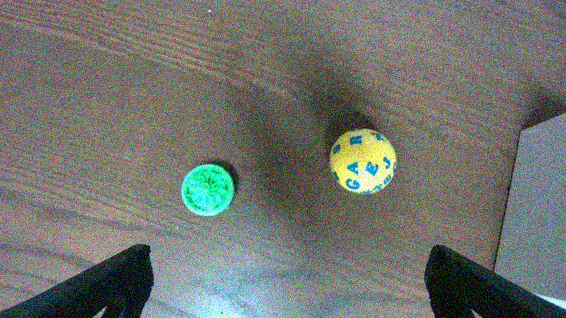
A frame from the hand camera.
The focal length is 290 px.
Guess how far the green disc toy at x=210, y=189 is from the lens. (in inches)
roughly 11.3 in

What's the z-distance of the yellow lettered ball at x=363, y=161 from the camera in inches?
roughly 10.3 in

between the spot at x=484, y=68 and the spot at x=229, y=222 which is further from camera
the spot at x=484, y=68

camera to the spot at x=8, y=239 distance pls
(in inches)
roughly 11.4 in

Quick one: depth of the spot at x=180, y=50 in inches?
roughly 13.8 in

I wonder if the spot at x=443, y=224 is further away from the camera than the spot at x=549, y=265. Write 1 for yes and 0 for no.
1

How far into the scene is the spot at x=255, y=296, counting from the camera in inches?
roughly 11.3 in

